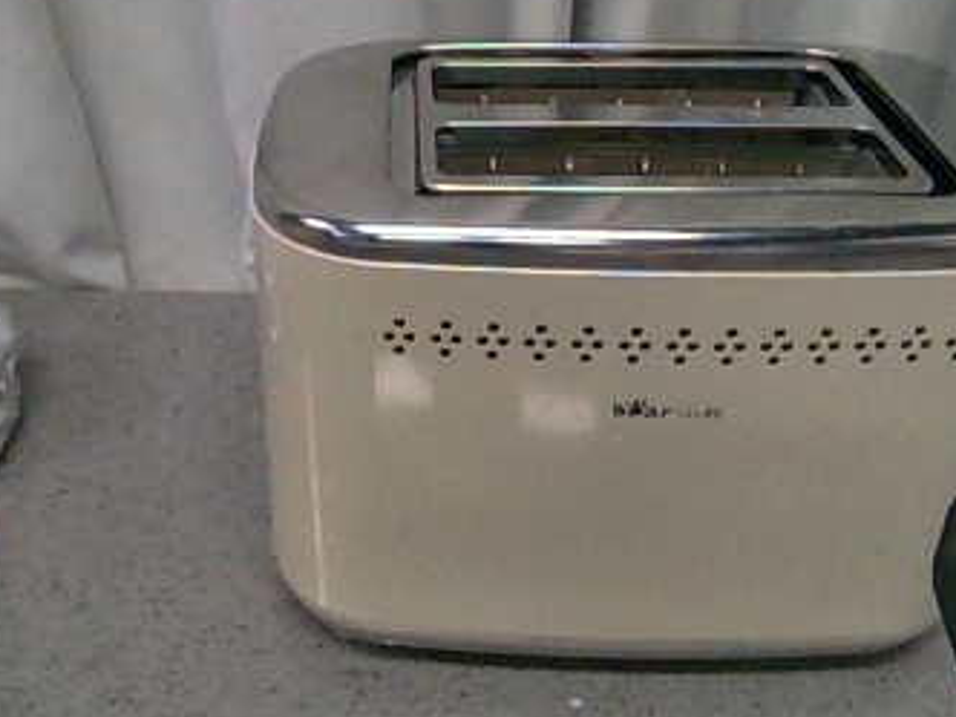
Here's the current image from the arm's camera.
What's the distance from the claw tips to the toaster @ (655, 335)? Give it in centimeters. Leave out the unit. 24
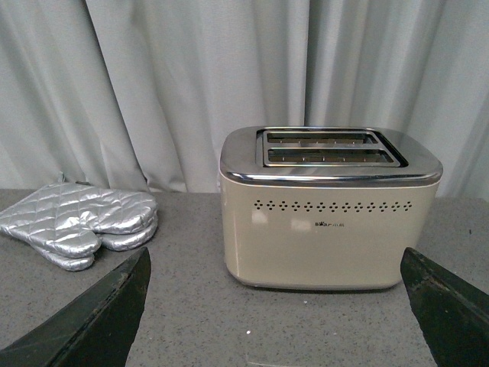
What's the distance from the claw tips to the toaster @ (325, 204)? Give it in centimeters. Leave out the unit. 24
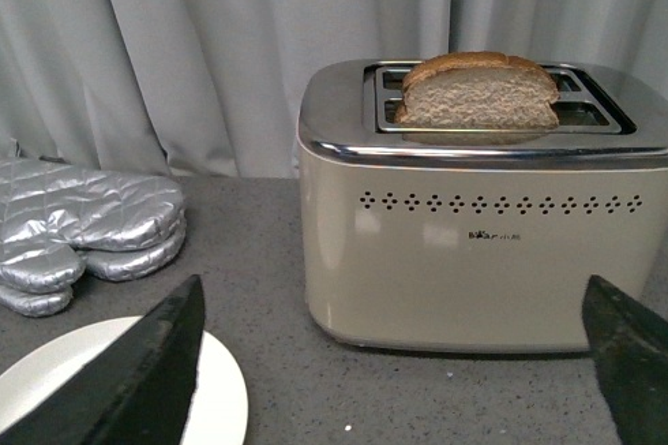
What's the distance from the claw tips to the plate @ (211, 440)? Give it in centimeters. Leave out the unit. 31
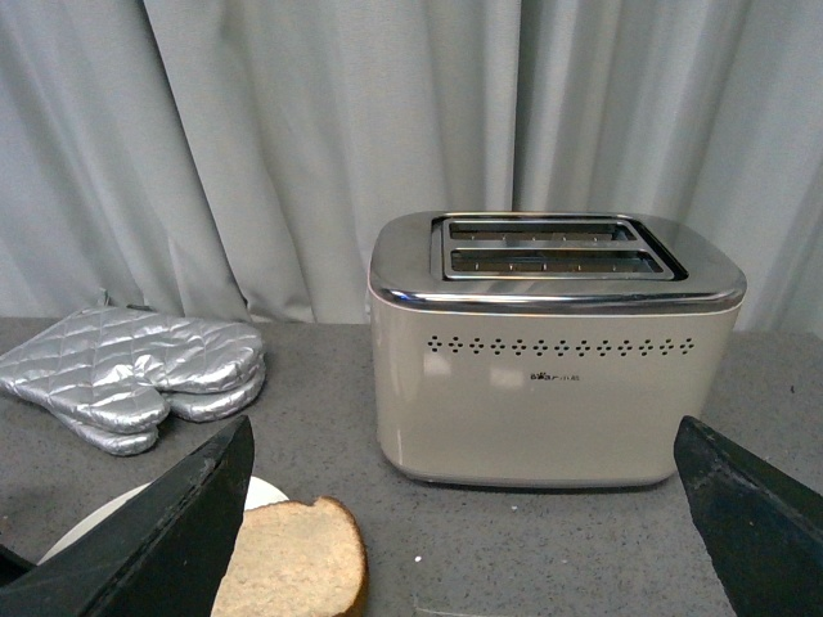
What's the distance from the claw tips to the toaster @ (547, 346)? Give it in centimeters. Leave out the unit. 24
